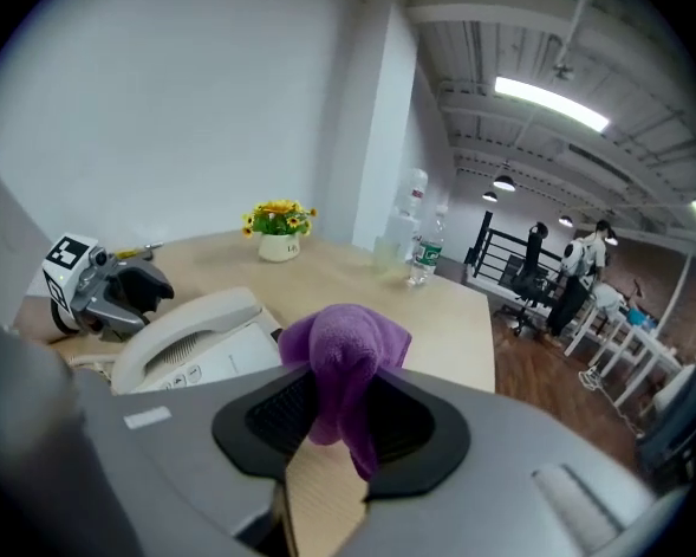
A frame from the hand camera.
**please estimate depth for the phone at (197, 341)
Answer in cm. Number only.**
15.3

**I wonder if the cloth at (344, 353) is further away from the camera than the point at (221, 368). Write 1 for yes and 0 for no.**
0

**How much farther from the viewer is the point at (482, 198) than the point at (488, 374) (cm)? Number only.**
393.4

